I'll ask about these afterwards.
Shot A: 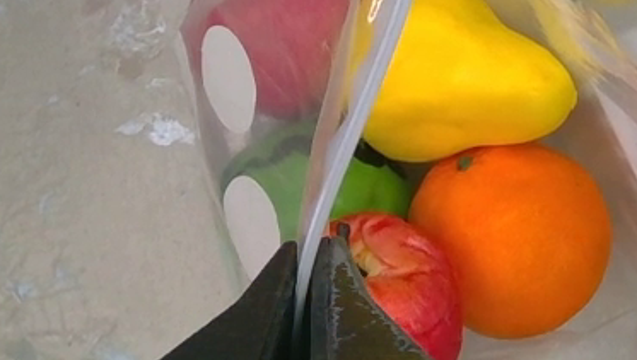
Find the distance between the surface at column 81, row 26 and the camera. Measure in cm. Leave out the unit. 36.6
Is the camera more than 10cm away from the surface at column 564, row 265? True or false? true
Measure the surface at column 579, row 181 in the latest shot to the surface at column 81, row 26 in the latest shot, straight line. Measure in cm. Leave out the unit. 24.9
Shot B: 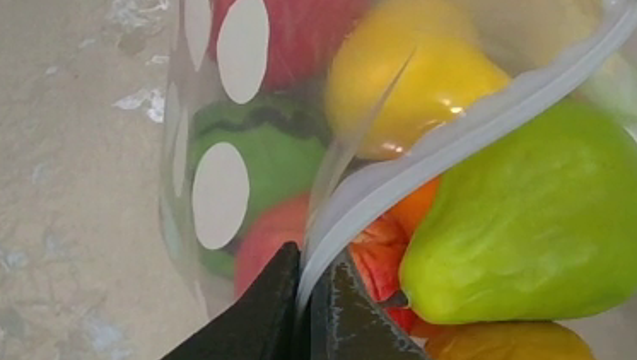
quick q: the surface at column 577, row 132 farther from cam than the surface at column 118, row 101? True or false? false
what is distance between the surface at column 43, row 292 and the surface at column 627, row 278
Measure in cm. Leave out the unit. 28.9
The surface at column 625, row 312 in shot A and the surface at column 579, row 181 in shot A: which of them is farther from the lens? surface at column 625, row 312 in shot A
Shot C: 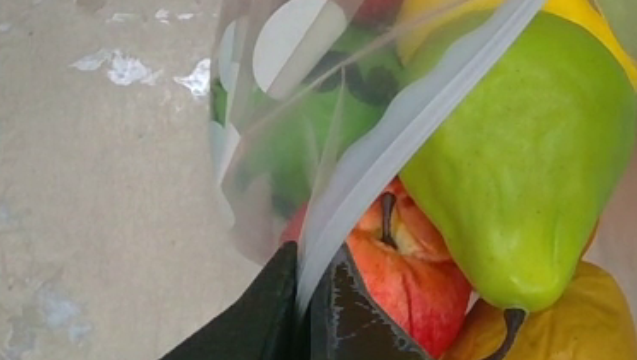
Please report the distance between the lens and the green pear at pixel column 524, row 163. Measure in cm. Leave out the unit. 20.5
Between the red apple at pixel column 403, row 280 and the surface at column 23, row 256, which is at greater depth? surface at column 23, row 256
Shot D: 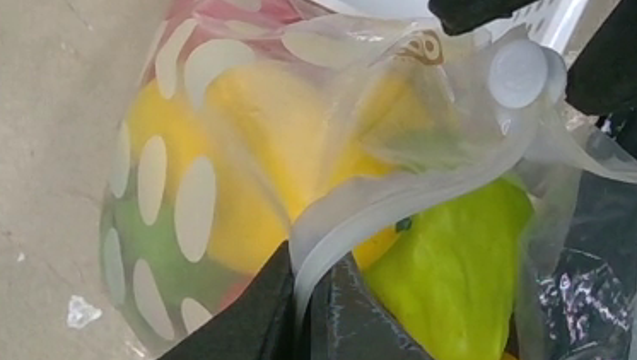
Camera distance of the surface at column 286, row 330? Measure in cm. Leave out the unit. 9.5
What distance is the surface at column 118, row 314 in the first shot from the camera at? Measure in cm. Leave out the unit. 38.1
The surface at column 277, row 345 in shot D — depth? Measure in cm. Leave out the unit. 9.1
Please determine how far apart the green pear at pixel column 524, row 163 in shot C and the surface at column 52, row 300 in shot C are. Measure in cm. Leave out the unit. 25.5
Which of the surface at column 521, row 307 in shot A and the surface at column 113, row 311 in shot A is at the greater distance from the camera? surface at column 113, row 311 in shot A
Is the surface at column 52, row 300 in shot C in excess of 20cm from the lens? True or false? true
